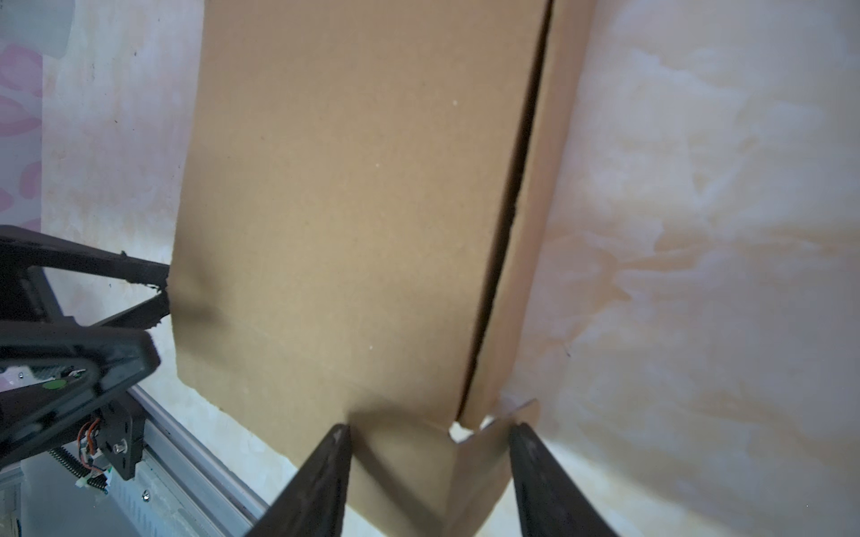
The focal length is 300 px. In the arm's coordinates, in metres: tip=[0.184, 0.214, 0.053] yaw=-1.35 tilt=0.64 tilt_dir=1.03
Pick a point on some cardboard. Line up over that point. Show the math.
Cardboard: at (380, 118)
Going straight down, the gripper lands at: (424, 441)
Gap right in the picture ≈ -0.009 m
Gap up in the picture ≈ 0.091 m
Picture right, in the arm's axes = (cos(yaw), sin(yaw)) = (cos(-1.35), sin(-1.35)) = (0.219, -0.976)
Picture up, in the arm's axes = (-sin(yaw), cos(yaw)) = (0.976, 0.219)
Move = gap right × picture right + gap up × picture up = -0.009 × (0.219, -0.976) + 0.091 × (0.976, 0.219) = (0.087, 0.029) m
Goal = tip + move = (0.184, 0.214) + (0.087, 0.029) = (0.271, 0.243) m
Length of the move = √(0.087² + 0.029²) = 0.092 m
Lined up to begin with (within 0.02 m)? 0.092 ≥ 0.02, so no
